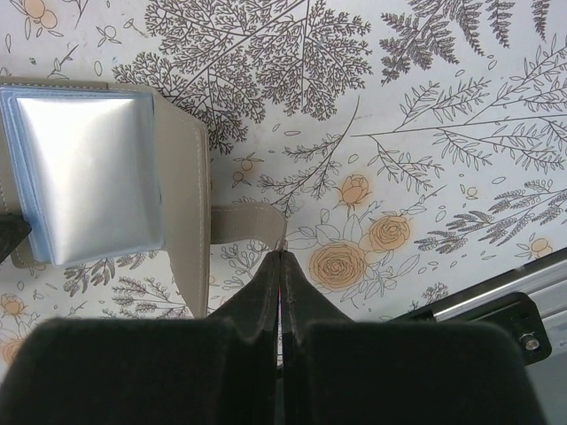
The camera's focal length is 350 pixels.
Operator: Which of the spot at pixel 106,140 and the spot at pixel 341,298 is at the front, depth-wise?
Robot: spot at pixel 106,140
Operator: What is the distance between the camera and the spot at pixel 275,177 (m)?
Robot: 0.211
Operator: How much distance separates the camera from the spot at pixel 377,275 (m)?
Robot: 0.244
